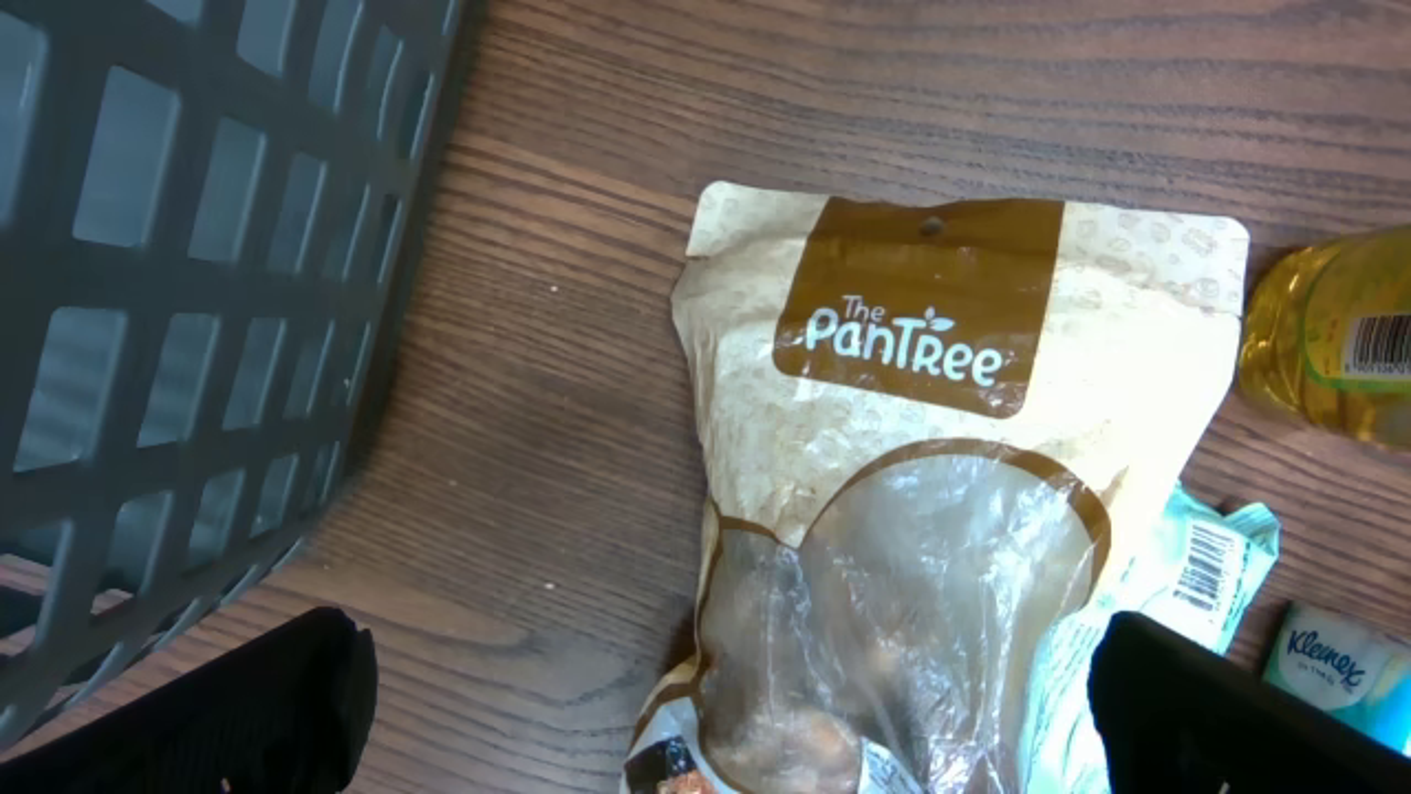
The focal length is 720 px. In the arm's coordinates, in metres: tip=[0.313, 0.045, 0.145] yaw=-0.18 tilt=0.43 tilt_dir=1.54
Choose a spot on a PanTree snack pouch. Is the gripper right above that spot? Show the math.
PanTree snack pouch: pixel (962, 356)
Where the gripper would land: (729, 504)
Gap right in the picture ~ 0.062 m
Gap up in the picture ~ 0.043 m
Picture right, in the arm's axes = (cos(yaw), sin(yaw)) = (cos(-0.18), sin(-0.18)) = (0.984, -0.179)
Picture up, in the arm's axes = (-sin(yaw), cos(yaw)) = (0.179, 0.984)
Move = gap right * picture right + gap up * picture up = 0.062 * (0.984, -0.179) + 0.043 * (0.179, 0.984) = (0.069, 0.031) m
Goal = tip + move = (0.313, 0.045) + (0.069, 0.031) = (0.382, 0.076) m
Length of the move = sqrt(0.069**2 + 0.031**2) = 0.076 m
Lined up (within 0.02 m)? 0.076 >= 0.02, so no
